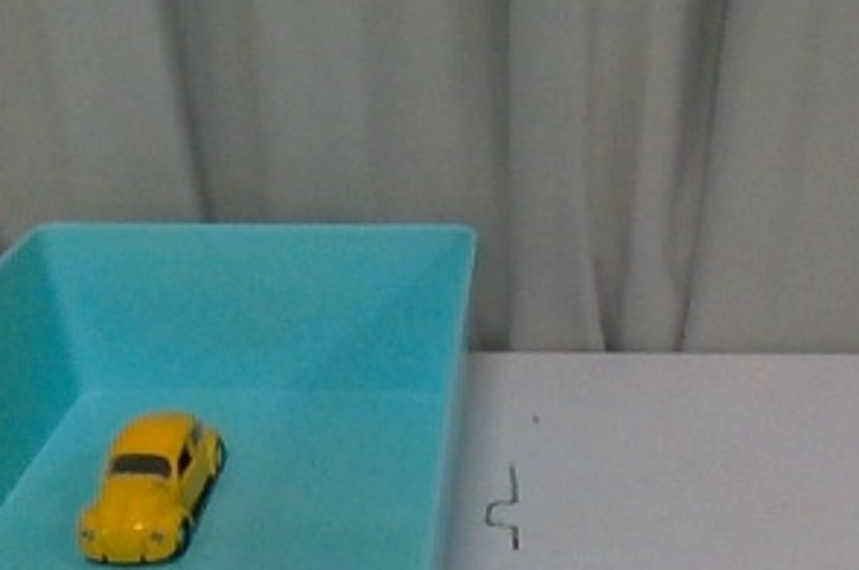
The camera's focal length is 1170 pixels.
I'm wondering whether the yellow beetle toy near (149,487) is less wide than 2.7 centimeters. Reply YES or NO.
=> NO
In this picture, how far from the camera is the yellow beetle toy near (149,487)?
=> 51.6 centimeters
